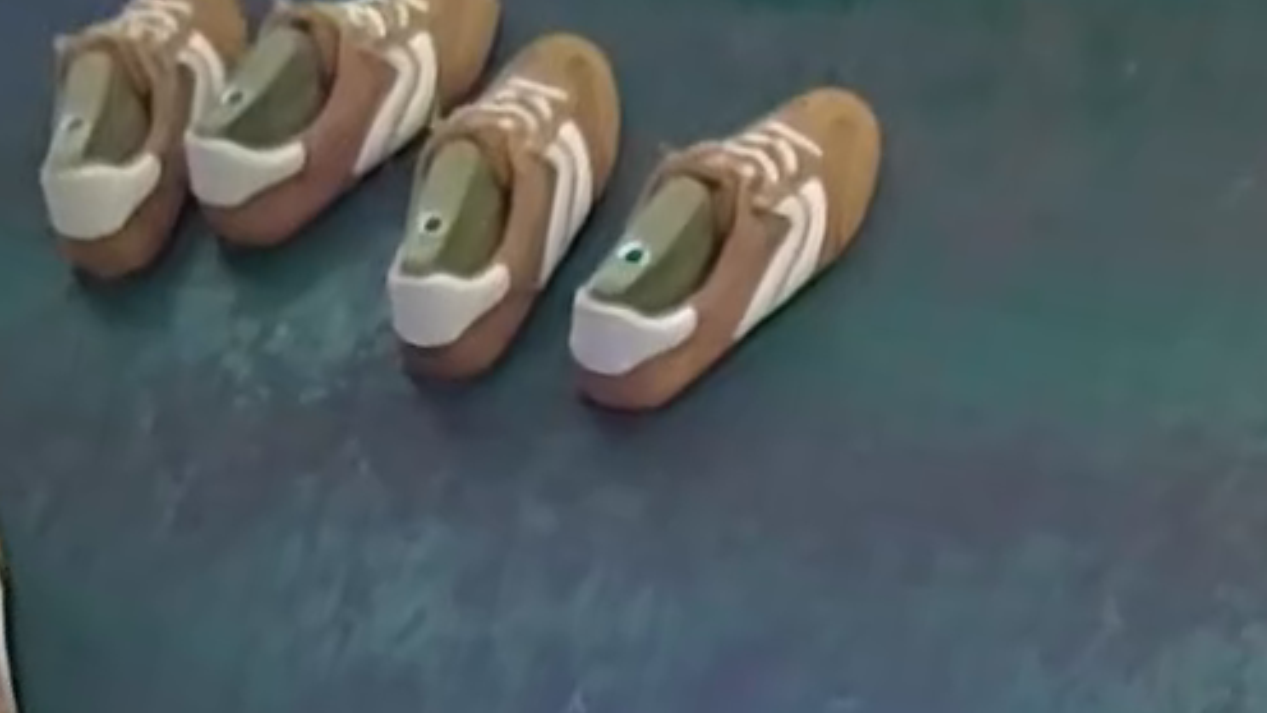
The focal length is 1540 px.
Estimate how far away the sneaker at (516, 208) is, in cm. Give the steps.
Edges: (596, 43), (407, 367)
Real size parallel to the image plane ≈ 21.4 cm
Size in pixels = sqrt((596 - 407)^2 + (367 - 43)^2) = 375 px
Depth = focal length * real size / size in pixels = 1540 * 21.4 / 375 = 87.9 cm
